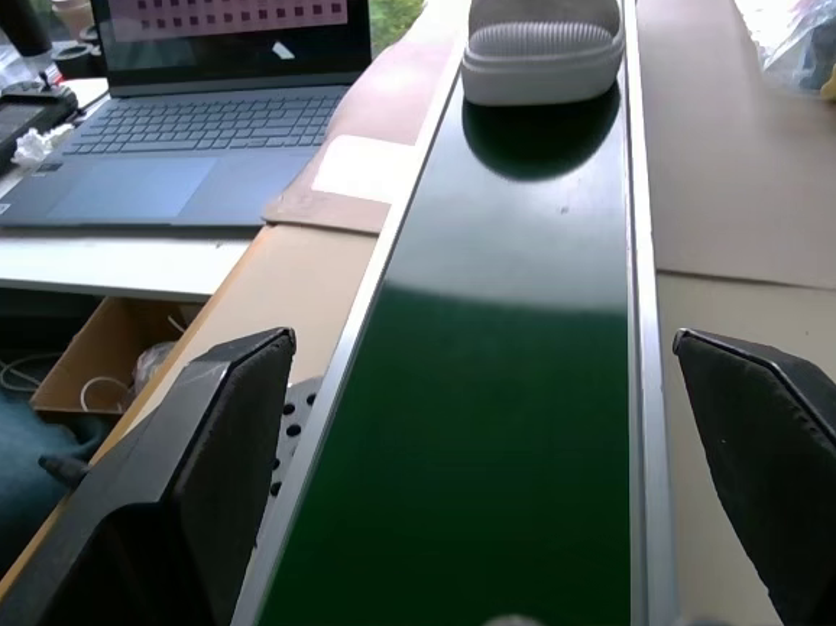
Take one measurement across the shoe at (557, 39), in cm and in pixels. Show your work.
True span ≈ 7.4 cm
Edge pixels: (469, 39), (624, 39)
Span in pixels = 624 - 469 = 155 px
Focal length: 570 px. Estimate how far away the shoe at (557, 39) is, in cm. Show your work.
Distance = focal length · true span / span in pixels = 570 · 7.4 / 155 = 27.2 cm
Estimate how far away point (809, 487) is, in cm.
6.8
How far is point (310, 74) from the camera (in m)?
0.60
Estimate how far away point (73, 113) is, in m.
0.65
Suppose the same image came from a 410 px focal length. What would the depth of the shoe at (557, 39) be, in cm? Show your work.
Distance = focal length · true span / span in pixels = 410 · 7.4 / 155 = 19.6 cm
